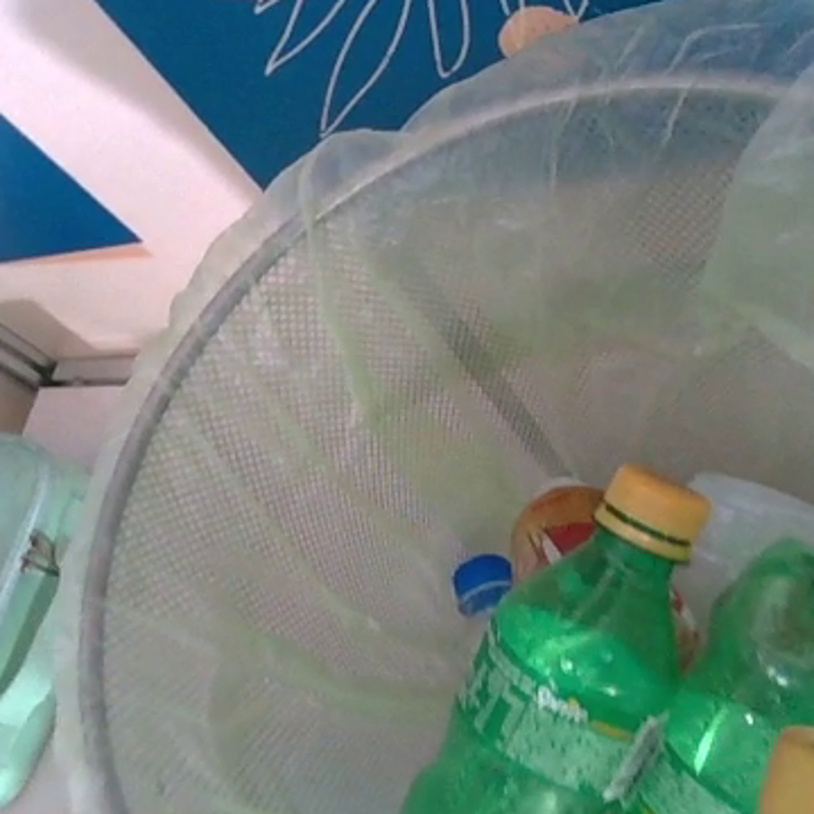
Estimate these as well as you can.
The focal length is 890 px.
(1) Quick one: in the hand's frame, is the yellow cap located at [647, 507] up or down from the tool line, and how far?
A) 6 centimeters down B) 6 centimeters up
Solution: A)
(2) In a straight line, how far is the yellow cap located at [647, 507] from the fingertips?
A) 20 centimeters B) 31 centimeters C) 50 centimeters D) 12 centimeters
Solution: A)
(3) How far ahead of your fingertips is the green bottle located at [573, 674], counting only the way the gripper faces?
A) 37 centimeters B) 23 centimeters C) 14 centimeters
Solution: C)
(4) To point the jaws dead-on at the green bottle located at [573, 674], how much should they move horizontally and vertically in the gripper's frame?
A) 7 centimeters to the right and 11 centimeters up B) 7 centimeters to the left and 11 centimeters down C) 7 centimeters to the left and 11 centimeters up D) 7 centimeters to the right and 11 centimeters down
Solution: D)
